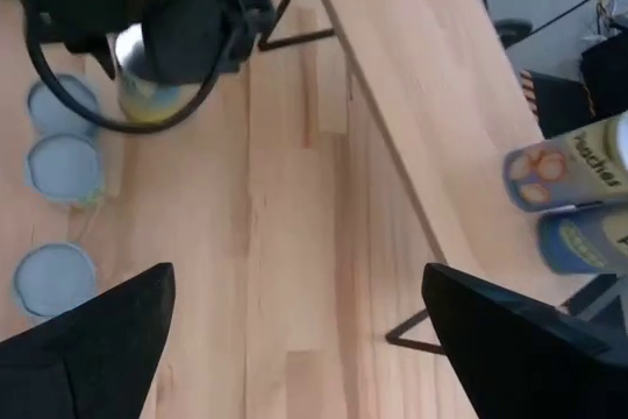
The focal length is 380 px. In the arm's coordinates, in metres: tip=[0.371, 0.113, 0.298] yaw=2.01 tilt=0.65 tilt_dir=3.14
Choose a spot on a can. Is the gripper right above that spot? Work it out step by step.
Can: pixel (578, 169)
Going straight down, the gripper lands at: (186, 290)
Gap right in the picture ≈ 0.300 m
Gap up in the picture ≈ 0.100 m
Picture right, in the arm's axes = (cos(yaw), sin(yaw)) = (cos(2.01), sin(2.01)) = (-0.425, 0.905)
Picture up, in the arm's axes = (-sin(yaw), cos(yaw)) = (-0.905, -0.425)
Move = gap right × picture right + gap up × picture up = 0.300 × (-0.425, 0.905) + 0.100 × (-0.905, -0.425) = (-0.218, 0.229) m
Goal = tip + move = (0.371, 0.113) + (-0.218, 0.229) = (0.153, 0.342) m
Length of the move = √((-0.218)² + 0.229²) = 0.316 m
Lined up (within 0.02 m)? 0.316 ≥ 0.02, so no
